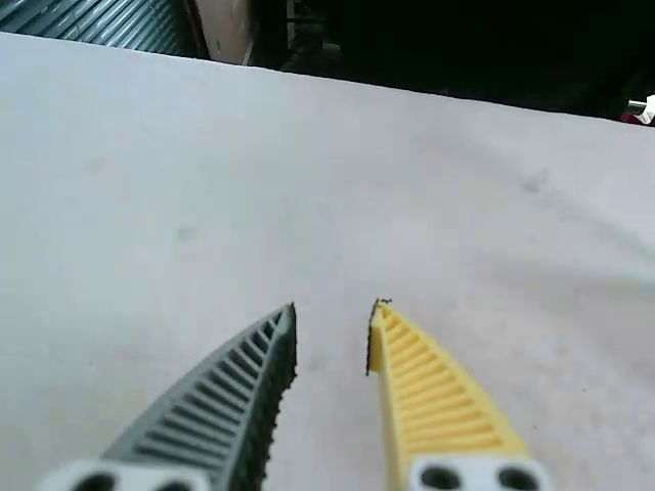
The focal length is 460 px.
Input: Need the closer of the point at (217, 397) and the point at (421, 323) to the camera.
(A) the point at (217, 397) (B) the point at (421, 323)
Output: A
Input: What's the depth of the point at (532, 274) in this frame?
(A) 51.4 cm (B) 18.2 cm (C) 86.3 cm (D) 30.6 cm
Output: D
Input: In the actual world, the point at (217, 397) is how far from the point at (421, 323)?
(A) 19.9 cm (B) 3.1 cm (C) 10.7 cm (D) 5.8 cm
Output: A
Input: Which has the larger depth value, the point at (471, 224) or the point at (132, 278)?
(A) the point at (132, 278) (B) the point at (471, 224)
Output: B
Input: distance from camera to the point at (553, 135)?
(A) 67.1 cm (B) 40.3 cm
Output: B
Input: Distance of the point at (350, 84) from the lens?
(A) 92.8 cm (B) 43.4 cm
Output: B
